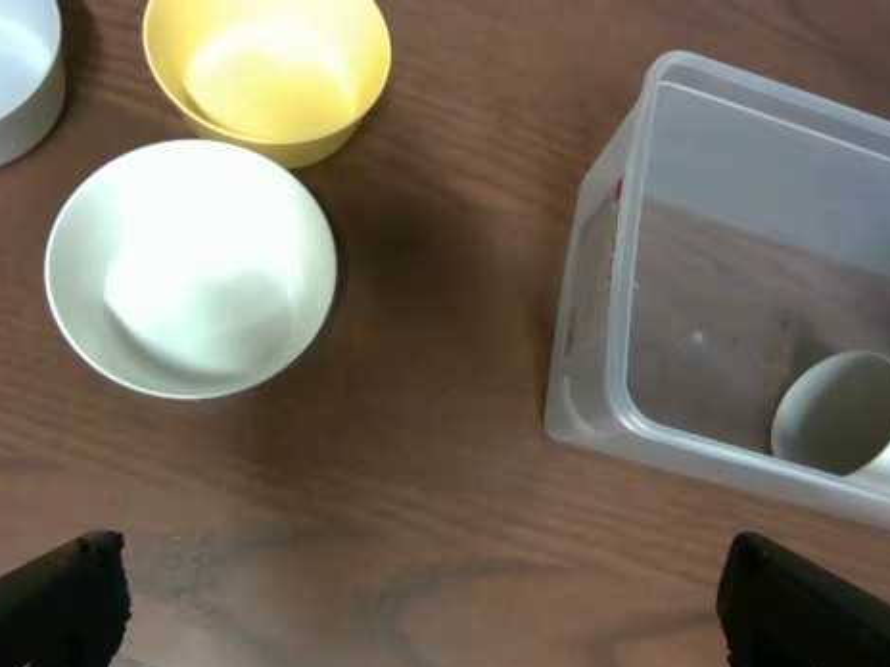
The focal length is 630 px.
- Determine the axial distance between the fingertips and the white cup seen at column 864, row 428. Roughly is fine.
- ~21 cm
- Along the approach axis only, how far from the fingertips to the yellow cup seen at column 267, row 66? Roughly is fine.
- ~31 cm
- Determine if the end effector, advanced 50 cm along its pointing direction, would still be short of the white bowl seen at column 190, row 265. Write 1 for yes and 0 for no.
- 0
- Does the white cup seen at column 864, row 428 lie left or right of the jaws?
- right
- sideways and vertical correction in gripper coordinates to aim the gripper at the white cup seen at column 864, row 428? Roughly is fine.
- 24 cm right, then 11 cm down
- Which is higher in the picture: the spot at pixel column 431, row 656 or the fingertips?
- the fingertips
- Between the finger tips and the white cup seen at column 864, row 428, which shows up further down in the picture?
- the finger tips
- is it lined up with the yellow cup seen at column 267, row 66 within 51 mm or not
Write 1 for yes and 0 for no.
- 0
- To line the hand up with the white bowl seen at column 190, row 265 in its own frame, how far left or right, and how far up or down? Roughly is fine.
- 11 cm left, then 3 cm down
